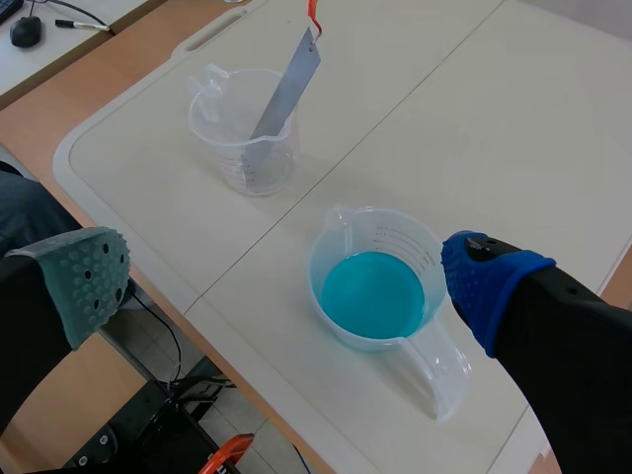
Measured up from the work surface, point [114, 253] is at 23.5 cm.
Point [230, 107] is 5.7 cm above the work surface.
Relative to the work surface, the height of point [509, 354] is 23.2 cm.
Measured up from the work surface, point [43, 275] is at 25.2 cm.
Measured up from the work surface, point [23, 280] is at 25.6 cm.
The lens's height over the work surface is 32.7 cm.
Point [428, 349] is 7.8 cm above the work surface.
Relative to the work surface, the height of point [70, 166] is 0.0 cm.
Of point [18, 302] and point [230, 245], point [18, 302] is higher.
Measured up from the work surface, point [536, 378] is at 23.9 cm.
